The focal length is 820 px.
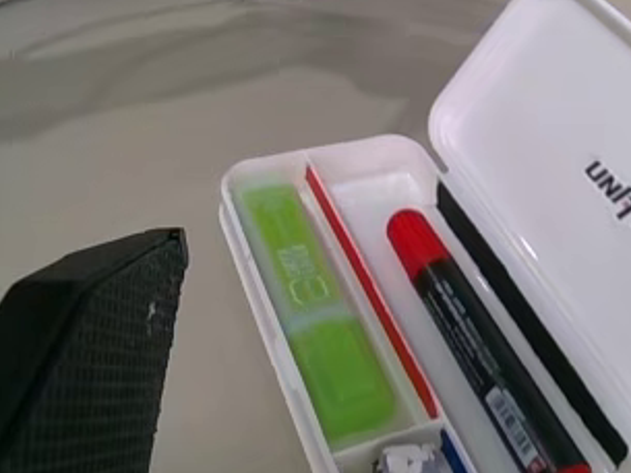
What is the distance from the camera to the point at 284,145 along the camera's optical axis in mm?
343

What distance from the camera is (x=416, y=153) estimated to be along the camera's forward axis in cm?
32.4

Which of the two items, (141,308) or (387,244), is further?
(387,244)

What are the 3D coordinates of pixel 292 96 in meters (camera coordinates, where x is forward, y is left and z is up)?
(0.367, 0.010, 0.063)

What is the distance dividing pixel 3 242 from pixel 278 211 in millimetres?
98

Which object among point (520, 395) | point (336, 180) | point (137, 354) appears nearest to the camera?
point (137, 354)

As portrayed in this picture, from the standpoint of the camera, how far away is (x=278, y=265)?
0.29 m

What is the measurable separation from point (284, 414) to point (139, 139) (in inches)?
5.77

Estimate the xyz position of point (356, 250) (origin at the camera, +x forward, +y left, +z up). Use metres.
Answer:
(0.290, -0.015, -0.005)

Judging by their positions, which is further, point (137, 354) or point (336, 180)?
point (336, 180)

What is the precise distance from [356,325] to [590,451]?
0.270 ft

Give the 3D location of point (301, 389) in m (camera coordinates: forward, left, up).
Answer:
(0.248, 0.004, -0.045)

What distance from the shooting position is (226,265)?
0.978ft

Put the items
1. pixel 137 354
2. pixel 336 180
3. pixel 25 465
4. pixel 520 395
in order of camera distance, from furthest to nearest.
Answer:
pixel 336 180 > pixel 520 395 > pixel 137 354 > pixel 25 465

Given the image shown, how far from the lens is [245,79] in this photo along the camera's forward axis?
1.240 feet

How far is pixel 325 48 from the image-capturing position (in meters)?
0.40

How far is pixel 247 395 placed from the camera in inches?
10.14

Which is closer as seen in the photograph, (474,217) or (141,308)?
(141,308)

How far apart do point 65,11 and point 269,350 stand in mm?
245

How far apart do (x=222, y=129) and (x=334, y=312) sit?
0.12m

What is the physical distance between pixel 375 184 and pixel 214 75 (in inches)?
4.11

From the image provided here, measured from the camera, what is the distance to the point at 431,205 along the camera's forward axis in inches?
12.54

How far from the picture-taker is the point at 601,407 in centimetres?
24.2
